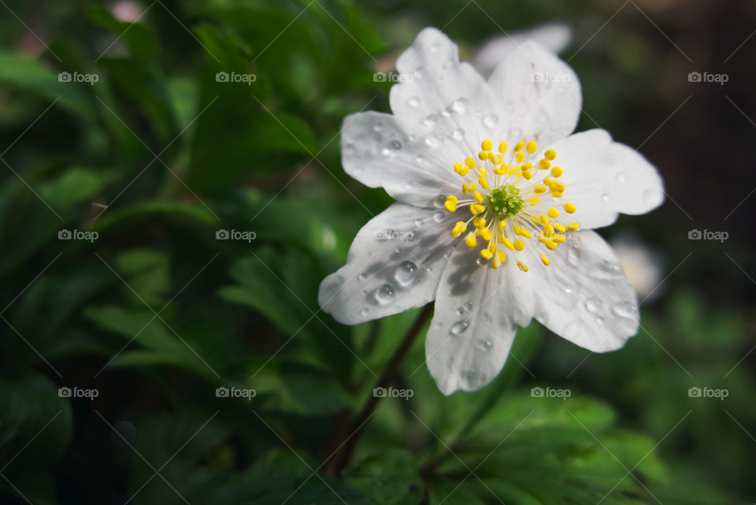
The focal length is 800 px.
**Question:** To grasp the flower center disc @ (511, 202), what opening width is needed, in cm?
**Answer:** 1.4 cm

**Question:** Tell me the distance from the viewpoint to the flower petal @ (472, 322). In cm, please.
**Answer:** 8.1 cm

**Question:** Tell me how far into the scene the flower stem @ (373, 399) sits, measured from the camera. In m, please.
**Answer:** 0.090 m

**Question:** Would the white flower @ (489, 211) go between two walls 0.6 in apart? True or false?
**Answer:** False

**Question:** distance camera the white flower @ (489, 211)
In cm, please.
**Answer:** 8.5 cm

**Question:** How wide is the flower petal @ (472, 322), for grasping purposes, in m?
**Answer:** 0.008 m

